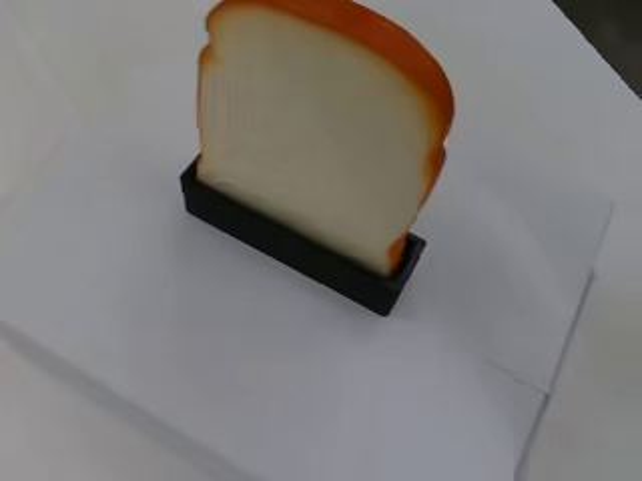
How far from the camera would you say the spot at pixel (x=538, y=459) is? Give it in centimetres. 34.2 centimetres
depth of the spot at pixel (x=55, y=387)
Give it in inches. 13.2 inches
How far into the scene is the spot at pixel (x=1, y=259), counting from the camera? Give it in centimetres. 34.1 centimetres
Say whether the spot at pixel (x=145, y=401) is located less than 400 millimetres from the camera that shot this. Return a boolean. True
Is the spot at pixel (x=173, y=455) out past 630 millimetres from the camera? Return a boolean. False
